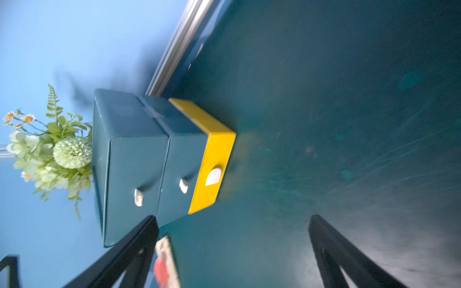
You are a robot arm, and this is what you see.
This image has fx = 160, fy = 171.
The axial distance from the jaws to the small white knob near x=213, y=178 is 21.6 cm.
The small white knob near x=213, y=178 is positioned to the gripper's left.
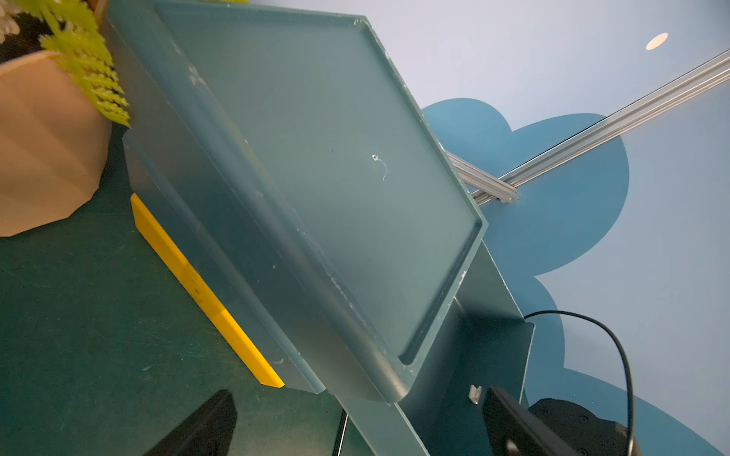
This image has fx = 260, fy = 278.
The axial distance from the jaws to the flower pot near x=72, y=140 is 10.5 cm.
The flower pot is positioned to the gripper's left.
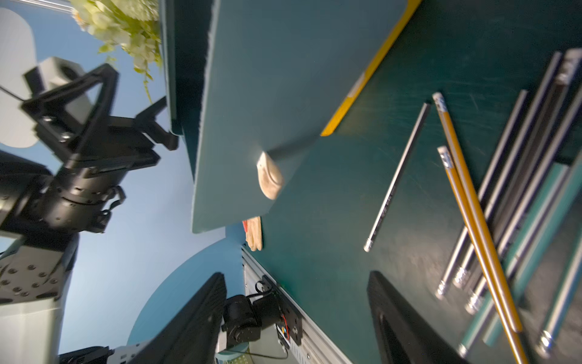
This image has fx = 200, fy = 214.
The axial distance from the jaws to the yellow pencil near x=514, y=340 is 2.9 cm.
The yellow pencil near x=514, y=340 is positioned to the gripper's right.
